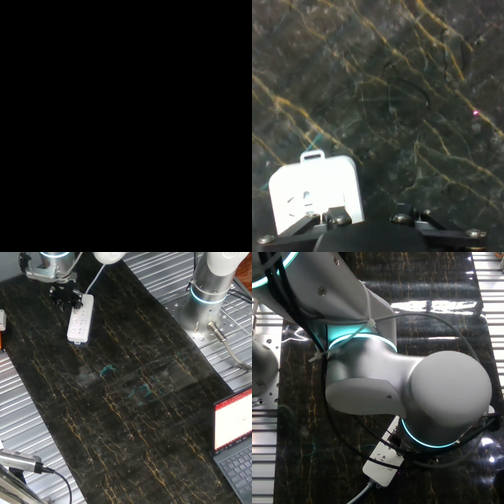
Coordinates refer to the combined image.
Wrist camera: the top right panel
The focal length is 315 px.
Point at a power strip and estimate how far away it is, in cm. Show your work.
Location: (315, 192)
Edge pixels: (271, 198), (357, 182)
Size in the image = sqrt((357 - 271)^2 + (198 - 182)^2) = 87 px
Physical size: about 7.2 cm
Distance = focal length * physical size / size in the image = 315 * 7.2 / 87 = 26.1 cm
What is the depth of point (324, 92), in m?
0.283
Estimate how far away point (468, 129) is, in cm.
28.9
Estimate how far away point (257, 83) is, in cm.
28.0
